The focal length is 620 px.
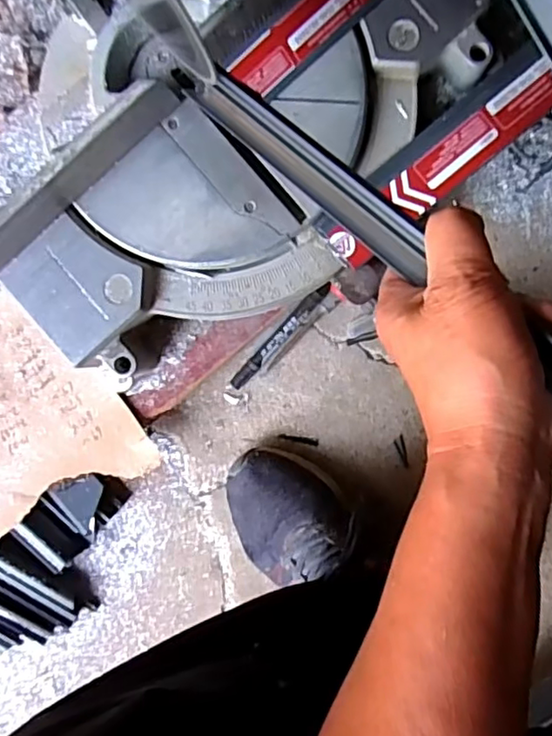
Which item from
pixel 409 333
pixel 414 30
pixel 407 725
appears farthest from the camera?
pixel 414 30

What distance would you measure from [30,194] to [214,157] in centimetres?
15.3

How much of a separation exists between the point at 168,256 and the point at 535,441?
361 mm

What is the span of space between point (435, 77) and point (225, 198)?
233 mm

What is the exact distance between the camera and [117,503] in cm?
66.3

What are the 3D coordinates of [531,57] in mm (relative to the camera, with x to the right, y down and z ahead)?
(214, -259, 505)

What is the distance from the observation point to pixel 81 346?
0.548 metres

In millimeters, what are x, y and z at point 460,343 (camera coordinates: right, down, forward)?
(81, -11, 272)

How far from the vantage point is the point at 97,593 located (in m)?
0.678

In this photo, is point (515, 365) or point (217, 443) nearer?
point (515, 365)

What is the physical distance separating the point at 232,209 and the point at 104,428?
0.255m

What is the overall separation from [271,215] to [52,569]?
423mm

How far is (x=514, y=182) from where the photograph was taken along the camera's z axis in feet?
2.028

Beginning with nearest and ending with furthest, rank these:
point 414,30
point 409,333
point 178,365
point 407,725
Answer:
1. point 407,725
2. point 409,333
3. point 414,30
4. point 178,365

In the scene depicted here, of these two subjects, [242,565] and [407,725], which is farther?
[242,565]

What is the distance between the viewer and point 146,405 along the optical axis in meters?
0.622

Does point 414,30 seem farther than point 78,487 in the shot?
No

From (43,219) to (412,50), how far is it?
0.346m

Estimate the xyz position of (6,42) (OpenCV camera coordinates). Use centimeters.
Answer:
(-25.5, -30.8, 57.3)

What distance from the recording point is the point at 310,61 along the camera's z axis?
0.505 metres

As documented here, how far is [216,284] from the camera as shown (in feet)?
1.824

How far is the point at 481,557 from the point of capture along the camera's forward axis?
0.842 feet

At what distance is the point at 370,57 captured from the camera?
0.509m
